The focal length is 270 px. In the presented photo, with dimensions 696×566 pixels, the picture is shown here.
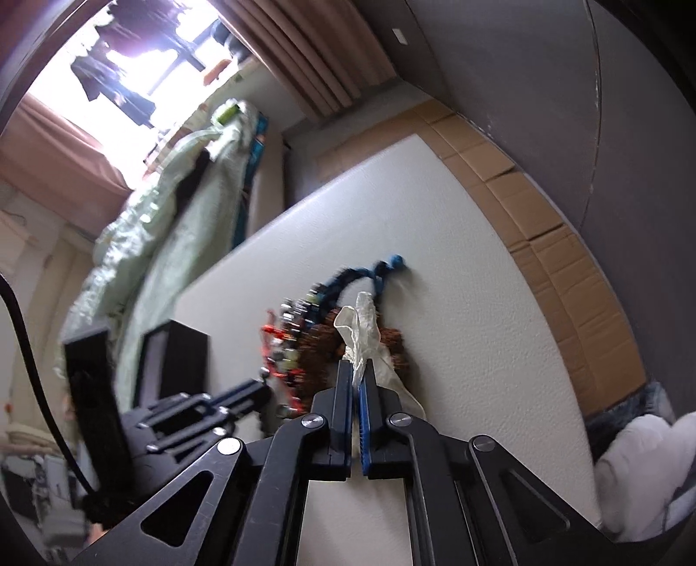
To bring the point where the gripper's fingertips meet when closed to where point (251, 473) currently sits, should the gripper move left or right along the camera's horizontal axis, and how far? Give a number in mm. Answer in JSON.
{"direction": "left", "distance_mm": 28}

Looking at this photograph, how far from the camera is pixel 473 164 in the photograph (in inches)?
28.39

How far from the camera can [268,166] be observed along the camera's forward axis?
3.273 feet

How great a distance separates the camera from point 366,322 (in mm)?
137

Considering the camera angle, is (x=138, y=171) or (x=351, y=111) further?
(x=138, y=171)

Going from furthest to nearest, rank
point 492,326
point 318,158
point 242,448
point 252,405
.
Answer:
point 318,158
point 252,405
point 492,326
point 242,448

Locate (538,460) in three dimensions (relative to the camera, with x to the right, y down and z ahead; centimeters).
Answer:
(9.6, 8.2, 9.4)

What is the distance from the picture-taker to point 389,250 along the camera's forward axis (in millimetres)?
201

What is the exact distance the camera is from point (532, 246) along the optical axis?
1.774 feet

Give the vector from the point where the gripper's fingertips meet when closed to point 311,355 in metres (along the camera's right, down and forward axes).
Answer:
(-0.028, 0.001, 0.046)

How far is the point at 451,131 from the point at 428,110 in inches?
9.58

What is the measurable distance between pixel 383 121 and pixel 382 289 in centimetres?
124.6

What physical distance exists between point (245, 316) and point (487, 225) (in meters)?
0.239

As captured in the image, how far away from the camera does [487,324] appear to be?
0.141 metres

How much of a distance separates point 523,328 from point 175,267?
0.595m

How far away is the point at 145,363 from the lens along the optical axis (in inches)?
10.92

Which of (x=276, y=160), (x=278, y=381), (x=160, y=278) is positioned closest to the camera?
(x=278, y=381)

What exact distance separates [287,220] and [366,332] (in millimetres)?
212

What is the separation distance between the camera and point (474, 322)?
0.480 ft

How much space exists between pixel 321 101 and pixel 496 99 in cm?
106.1

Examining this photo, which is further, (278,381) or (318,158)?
(318,158)

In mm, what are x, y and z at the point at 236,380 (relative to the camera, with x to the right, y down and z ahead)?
(-113, 79, 238)

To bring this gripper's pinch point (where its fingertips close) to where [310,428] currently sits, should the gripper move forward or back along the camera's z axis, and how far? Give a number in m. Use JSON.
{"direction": "back", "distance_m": 0.055}

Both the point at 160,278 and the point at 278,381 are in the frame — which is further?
the point at 160,278

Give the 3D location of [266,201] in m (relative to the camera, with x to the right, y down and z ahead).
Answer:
(-0.296, -0.342, 0.863)

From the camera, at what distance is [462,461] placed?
0.198 feet

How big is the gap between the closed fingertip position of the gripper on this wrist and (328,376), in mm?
58
